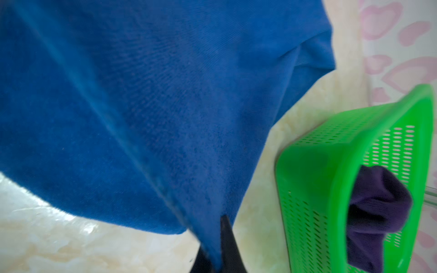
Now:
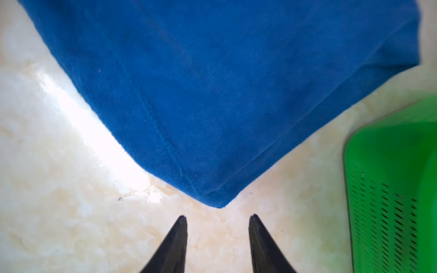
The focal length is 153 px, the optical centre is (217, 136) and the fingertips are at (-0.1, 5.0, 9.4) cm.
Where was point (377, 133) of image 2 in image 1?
[298, 153]
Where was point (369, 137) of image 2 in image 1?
[293, 158]
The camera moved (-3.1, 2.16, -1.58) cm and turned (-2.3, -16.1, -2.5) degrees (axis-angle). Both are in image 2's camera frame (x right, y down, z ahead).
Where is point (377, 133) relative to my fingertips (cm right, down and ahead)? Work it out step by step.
In image 1: (298, 153)
Lens distortion: small
With the camera's turn undone = (298, 153) rotated by (2.3, 16.1, 2.5) degrees = (363, 155)
Parallax in y = 155 − 133 = 22 px
Pixels from centre = 155 − 136 = 19 px
Depth = (focal length × move down − pixels from centre × move ahead) ÷ parallax = (153 × 2.16 − 19 × (-1.58)) ÷ 22 = (330.48 − (-30.02)) ÷ 22 = 360.5 ÷ 22 = 16.4 cm
Right of the camera = (x − centre x) × depth ÷ focal length = (377 − 217) × 16.4 ÷ 153 = 17.2 cm
Down from the camera = (y − centre y) × depth ÷ focal length = (133 − 136) × 16.4 ÷ 153 = -0.3 cm
Offset = (right, down, depth) − fingertips = (17.2, -0.3, 16.4) − (-0.1, 5.0, 9.4) = (17.3, -5.3, 7.0) cm
If I closed now, would that point be between the fingertips? no
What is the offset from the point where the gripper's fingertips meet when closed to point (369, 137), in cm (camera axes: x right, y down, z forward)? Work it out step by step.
In image 1: (293, 158)
Lens distortion: small, but non-square pixels can throw off triangulation
Estimated depth ≈ 17.5 cm
Right of the camera = (x − centre x) × depth ÷ focal length = (369 − 217) × 17.5 ÷ 153 = 17.4 cm
Down from the camera = (y − centre y) × depth ÷ focal length = (137 − 136) × 17.5 ÷ 153 = 0.1 cm
Offset = (right, down, depth) − fingertips = (17.4, 0.1, 17.5) − (-0.1, 5.0, 9.4) = (17.5, -4.9, 8.1) cm
If I closed now, would that point be between the fingertips? no
